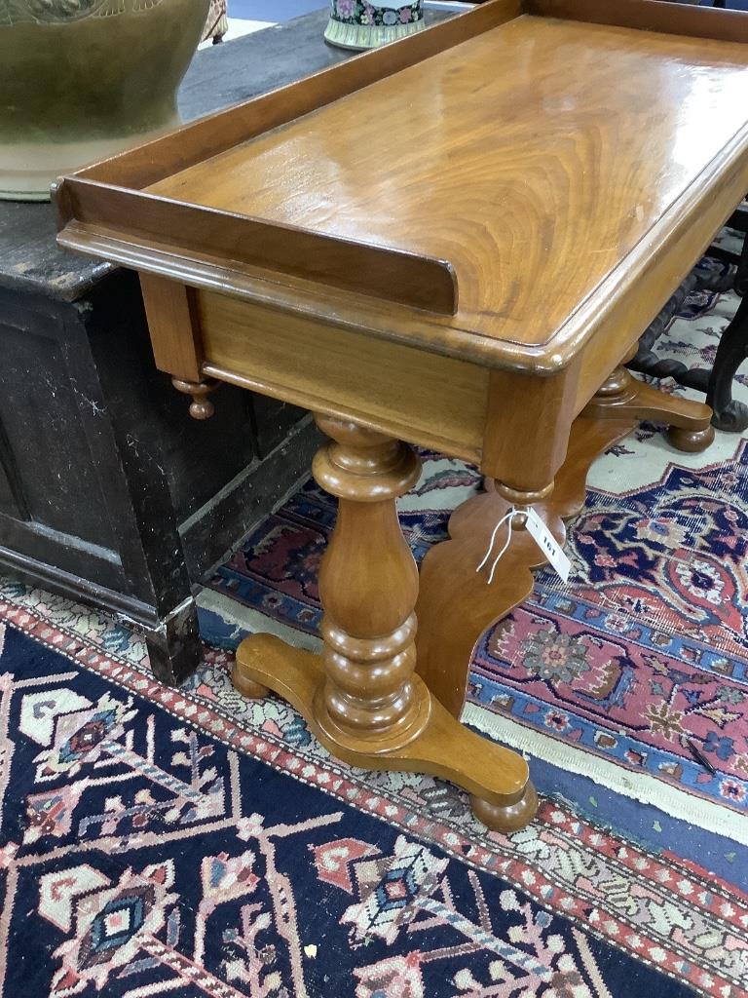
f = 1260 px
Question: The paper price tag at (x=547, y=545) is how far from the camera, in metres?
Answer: Depth: 1.370 metres.

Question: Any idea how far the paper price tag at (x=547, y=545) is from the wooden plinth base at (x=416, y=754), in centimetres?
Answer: Straight line: 33.6 centimetres.

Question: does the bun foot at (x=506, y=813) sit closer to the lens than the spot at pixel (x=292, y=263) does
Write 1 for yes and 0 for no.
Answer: 0

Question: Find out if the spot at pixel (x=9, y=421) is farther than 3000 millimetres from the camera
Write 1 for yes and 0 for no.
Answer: 0

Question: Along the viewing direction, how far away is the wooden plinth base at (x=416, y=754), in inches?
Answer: 60.3 inches or so.

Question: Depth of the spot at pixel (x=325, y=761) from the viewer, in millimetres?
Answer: Its depth is about 1596 millimetres.

